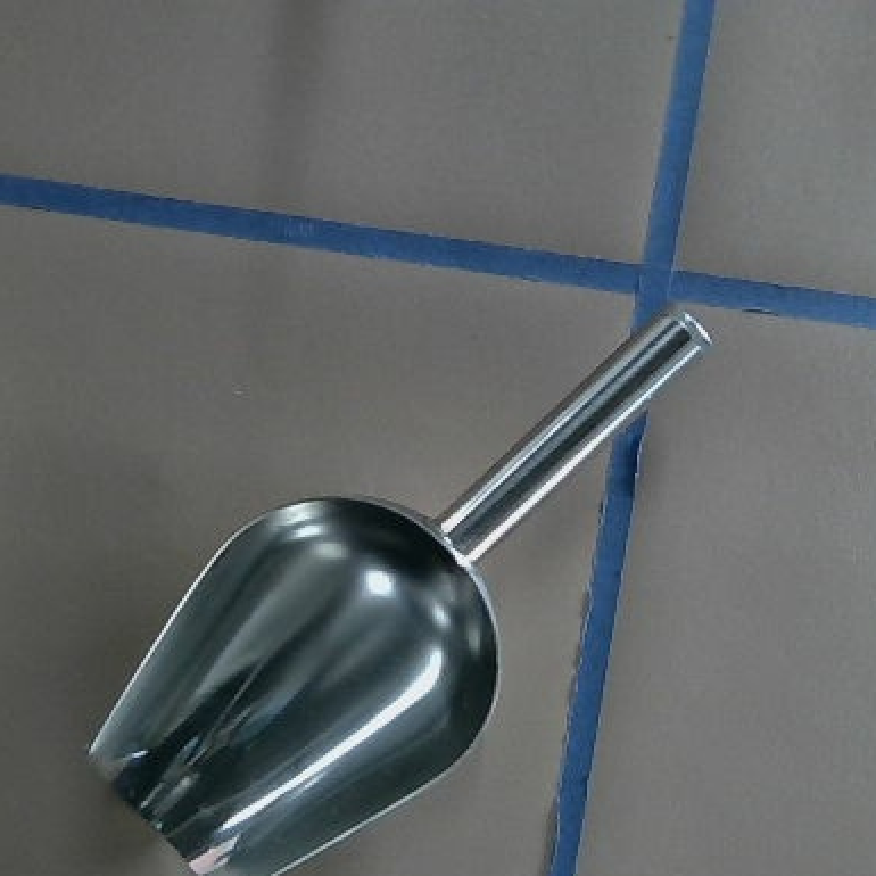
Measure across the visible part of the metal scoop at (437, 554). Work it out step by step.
Real size: about 23.4 cm
Opposite edges: (161, 831), (678, 314)
Size in pixels = sqrt((678 - 161)^2 + (831 - 314)^2) = 731 px
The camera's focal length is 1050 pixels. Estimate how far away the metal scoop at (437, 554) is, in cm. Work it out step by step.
Distance = focal length * real size / size in pixels = 1050 * 23.4 / 731 = 33.6 cm
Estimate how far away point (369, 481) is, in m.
0.360
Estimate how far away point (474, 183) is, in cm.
35.5
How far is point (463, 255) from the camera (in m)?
0.356
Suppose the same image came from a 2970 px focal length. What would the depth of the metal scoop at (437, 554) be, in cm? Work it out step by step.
Distance = focal length * real size / size in pixels = 2970 * 23.4 / 731 = 95.1 cm
